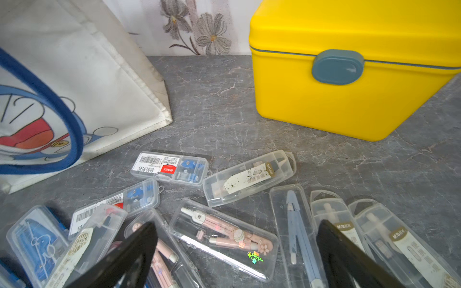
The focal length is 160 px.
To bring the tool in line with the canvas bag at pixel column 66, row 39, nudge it left.
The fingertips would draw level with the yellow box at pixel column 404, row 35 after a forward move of 98 mm.
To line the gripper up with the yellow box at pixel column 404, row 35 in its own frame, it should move 143 mm to the right and 101 mm up.
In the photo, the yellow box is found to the right of the gripper.
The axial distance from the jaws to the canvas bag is 149 mm.
